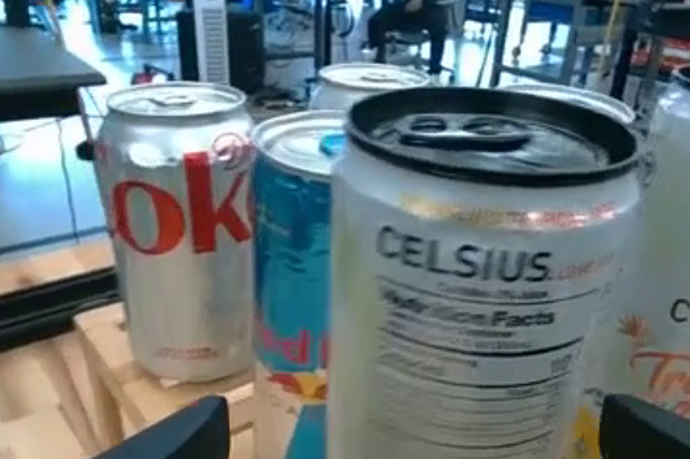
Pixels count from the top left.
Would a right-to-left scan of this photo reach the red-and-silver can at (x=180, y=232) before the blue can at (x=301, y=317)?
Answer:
No.
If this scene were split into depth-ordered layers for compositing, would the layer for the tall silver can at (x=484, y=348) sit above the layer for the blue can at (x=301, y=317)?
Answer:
Yes.
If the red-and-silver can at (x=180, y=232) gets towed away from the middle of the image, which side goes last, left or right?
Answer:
Right.
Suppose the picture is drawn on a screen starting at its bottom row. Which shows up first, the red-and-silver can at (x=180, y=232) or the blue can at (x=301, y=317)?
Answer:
The blue can.
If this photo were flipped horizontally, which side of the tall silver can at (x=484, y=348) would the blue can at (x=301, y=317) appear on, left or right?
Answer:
Right.
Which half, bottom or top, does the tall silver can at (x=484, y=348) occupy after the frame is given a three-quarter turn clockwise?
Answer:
Top.
